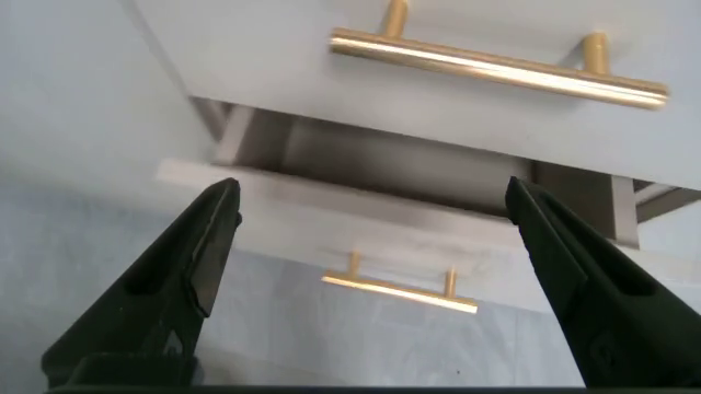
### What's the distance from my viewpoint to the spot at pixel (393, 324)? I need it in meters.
The depth is 0.732 meters.

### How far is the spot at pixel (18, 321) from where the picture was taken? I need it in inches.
Its depth is about 29.1 inches.

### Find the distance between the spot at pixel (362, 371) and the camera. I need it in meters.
About 0.697 meters from the camera.

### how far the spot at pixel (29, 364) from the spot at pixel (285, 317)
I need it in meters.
Around 0.513 meters, point to point.

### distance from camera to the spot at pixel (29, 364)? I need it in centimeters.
Approximately 70.6 centimeters.

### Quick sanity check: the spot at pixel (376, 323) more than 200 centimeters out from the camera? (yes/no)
no

